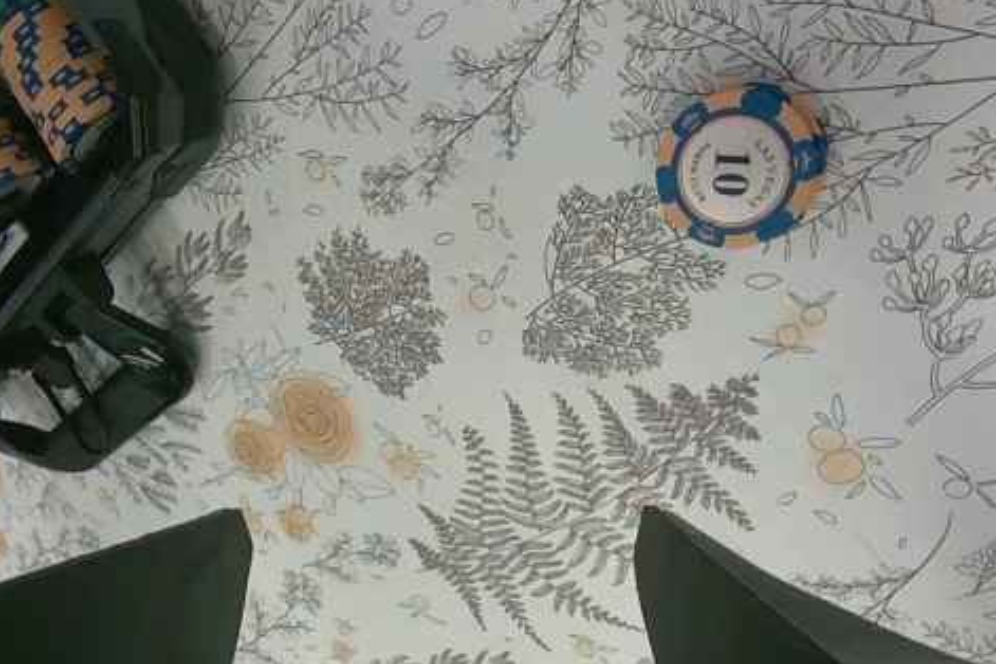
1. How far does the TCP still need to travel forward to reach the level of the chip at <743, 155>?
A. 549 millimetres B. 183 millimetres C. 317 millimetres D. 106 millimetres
D.
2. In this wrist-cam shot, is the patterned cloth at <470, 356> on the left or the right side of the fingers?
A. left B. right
B.
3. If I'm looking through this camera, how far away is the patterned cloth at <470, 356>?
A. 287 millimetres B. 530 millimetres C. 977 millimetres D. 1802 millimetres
A.
